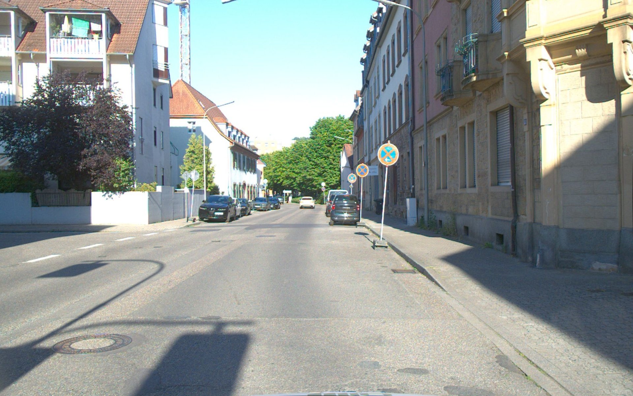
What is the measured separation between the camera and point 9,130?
2647cm

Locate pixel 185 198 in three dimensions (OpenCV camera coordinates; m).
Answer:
(-9.42, 0.27, 36.82)

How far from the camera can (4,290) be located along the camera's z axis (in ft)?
34.6

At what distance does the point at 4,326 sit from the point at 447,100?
12.2 meters

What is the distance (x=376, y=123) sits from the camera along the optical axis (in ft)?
132

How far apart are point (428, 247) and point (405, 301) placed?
6365 mm

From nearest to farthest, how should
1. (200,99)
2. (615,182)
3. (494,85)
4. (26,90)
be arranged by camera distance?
(615,182), (494,85), (26,90), (200,99)

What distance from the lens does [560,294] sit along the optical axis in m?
8.30

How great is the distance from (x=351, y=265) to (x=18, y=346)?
24.2ft

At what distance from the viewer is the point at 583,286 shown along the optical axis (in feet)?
28.3

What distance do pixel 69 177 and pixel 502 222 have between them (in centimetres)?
2316

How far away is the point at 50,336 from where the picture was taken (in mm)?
6824

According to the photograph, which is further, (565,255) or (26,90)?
(26,90)

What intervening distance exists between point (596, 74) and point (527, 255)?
150 inches

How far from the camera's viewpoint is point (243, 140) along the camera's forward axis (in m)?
71.3

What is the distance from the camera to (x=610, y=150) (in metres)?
9.39

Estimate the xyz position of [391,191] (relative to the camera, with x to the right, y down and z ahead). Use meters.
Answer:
(4.45, -0.21, 33.89)

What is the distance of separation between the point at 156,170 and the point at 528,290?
3322cm

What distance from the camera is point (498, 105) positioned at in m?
13.0

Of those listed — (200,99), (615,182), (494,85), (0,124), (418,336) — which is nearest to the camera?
(418,336)

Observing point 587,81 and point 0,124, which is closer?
point 587,81

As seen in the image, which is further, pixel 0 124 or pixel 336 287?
pixel 0 124

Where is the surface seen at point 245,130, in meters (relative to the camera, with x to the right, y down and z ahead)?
(-10.26, -8.17, 71.36)
